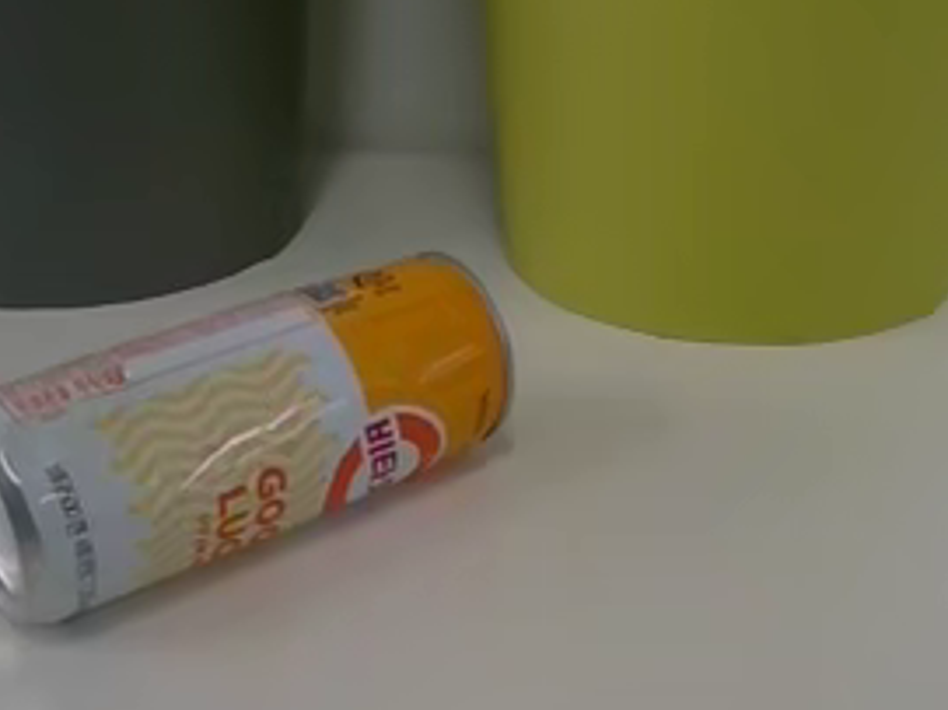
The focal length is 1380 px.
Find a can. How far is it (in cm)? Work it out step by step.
Location: (229, 438)
Edges: (190, 319), (272, 542)
Size in the image = sqrt((272 - 190)^2 + (542 - 319)^2) = 238 px
Real size: about 5.5 cm
Depth = focal length * real size / size in the image = 1380 * 5.5 / 238 = 31.9 cm
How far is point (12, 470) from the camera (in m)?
0.285
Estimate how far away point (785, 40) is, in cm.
36.5
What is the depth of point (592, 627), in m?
0.305
